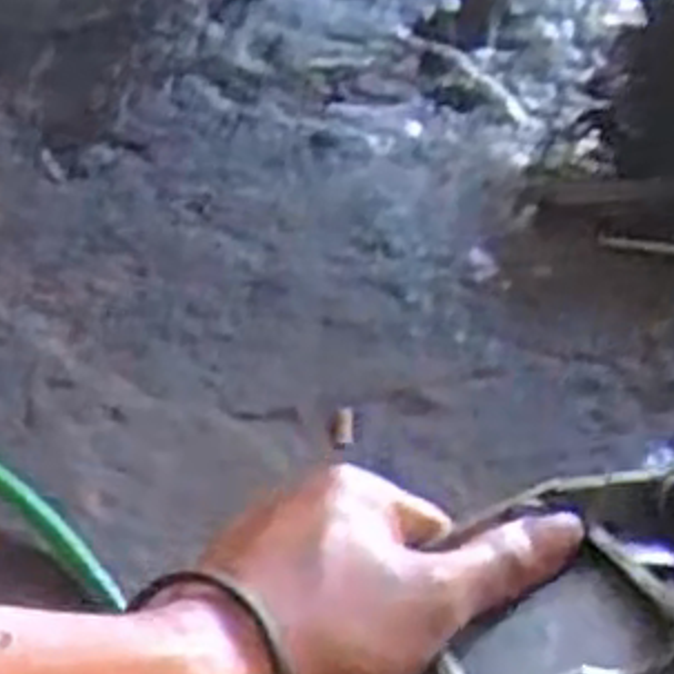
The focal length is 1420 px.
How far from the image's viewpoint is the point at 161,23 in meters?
1.42

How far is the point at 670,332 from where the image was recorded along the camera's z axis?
98.9 centimetres

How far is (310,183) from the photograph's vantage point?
115.0 centimetres

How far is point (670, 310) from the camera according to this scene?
3.307ft

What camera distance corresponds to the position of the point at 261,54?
52.90 inches

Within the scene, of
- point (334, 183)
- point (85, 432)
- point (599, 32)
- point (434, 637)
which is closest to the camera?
point (434, 637)

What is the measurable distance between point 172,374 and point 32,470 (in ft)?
0.40

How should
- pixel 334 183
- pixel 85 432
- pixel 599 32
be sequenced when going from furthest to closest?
pixel 599 32
pixel 334 183
pixel 85 432

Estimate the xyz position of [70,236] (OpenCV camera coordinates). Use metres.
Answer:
(-0.209, -0.078, 1.139)

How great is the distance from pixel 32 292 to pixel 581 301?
416 mm

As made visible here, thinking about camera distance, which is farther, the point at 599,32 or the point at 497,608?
the point at 599,32

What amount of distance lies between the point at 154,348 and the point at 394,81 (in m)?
0.40

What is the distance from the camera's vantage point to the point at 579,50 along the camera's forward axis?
4.463 ft

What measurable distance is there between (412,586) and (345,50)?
99.2 cm

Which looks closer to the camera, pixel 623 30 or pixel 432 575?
pixel 432 575

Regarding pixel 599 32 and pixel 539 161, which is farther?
pixel 599 32

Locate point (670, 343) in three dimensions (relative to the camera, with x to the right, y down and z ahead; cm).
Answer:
(23.3, 0.5, 98.5)

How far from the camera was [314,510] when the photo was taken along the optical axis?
408 mm

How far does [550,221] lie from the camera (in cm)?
111.7

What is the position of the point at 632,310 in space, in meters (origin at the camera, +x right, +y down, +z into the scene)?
(0.211, -0.019, 1.010)

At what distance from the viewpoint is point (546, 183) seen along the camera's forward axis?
1.17m

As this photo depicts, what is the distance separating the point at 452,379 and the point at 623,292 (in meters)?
0.15

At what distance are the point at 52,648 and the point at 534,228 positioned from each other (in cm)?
81.8
